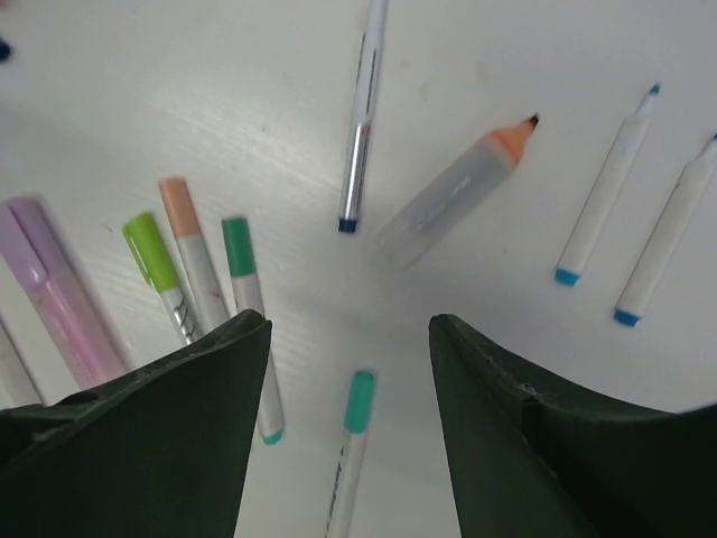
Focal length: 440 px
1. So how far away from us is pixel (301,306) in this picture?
0.236 metres.
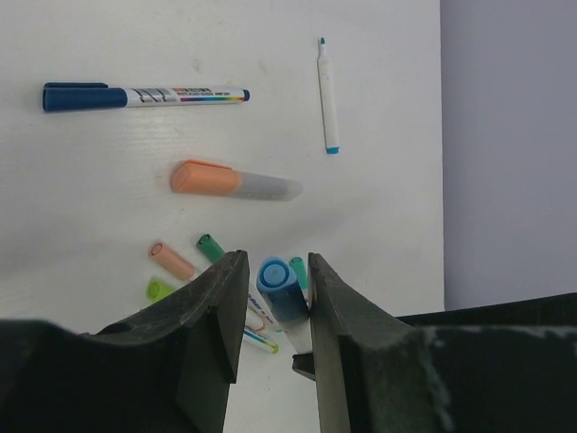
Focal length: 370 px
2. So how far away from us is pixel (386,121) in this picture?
0.477 metres.
